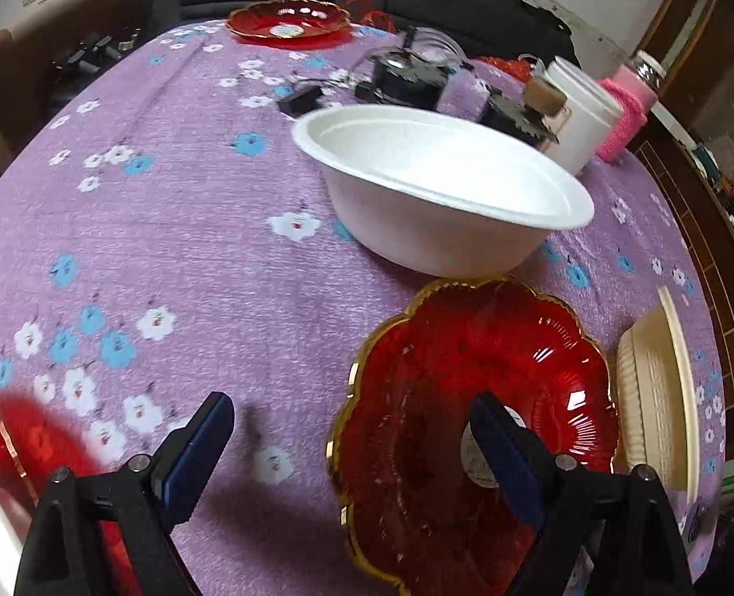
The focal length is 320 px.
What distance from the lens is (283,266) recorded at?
0.519 feet

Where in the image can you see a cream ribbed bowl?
(654, 392)

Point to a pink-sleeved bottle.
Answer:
(630,112)

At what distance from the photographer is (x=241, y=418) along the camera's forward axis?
0.123 metres

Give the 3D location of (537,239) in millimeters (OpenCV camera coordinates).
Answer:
(73, -25, 121)

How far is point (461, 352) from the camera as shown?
0.154 m

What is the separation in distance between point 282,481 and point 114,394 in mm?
90

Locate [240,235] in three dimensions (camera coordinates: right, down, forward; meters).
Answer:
(-0.068, -0.034, 0.161)

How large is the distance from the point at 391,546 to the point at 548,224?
0.137m

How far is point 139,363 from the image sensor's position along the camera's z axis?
121 mm

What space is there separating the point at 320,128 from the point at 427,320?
4.31 inches

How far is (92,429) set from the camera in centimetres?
9.9

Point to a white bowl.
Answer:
[442,185]

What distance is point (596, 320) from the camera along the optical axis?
191 millimetres

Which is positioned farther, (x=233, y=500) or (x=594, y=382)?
(x=594, y=382)

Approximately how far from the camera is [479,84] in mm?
306

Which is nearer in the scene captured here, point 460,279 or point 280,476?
point 280,476

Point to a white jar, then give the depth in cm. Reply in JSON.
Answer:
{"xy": [582, 112], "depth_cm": 19.3}

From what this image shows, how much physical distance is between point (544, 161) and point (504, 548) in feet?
0.710

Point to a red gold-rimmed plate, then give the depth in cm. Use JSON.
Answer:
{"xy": [457, 397], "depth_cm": 14.6}

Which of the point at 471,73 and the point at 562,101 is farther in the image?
the point at 471,73

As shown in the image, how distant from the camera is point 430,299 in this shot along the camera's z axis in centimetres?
13.7
